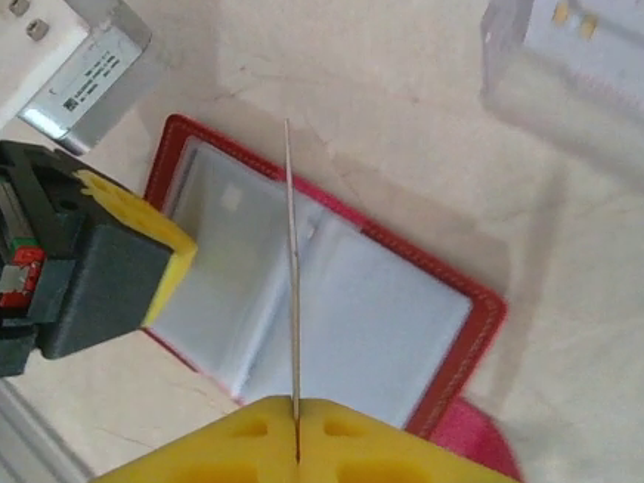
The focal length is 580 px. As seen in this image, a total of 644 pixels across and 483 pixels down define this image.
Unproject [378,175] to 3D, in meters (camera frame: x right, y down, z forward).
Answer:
(0.021, -0.025, 0.217)

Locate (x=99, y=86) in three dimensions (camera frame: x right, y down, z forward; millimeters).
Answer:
(-62, -44, 157)

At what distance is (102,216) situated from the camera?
0.619ft

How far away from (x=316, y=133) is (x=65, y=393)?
0.210 metres

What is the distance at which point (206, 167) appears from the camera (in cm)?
24.5

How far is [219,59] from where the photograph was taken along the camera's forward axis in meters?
0.243

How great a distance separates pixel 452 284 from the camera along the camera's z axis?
0.671ft

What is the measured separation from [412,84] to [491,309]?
8.2cm

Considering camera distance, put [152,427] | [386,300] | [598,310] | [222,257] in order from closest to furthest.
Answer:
[598,310] → [386,300] → [222,257] → [152,427]

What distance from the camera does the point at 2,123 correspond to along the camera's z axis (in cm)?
14.2

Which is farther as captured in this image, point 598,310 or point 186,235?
point 186,235

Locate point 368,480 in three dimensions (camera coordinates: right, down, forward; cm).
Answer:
(0.6, 2.9, 7.3)

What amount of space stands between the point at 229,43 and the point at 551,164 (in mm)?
137

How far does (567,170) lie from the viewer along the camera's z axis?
7.36 inches

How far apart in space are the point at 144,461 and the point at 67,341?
14.8 cm

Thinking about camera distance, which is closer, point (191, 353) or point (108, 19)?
point (108, 19)

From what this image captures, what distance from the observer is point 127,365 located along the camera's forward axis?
11.49 inches

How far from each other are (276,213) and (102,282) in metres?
0.071

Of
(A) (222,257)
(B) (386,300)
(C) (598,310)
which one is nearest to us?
(C) (598,310)

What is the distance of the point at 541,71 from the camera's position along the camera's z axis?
0.612ft

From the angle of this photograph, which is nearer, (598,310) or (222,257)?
(598,310)

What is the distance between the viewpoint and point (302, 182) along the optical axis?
9.10 inches

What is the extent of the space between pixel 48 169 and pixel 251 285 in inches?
3.57
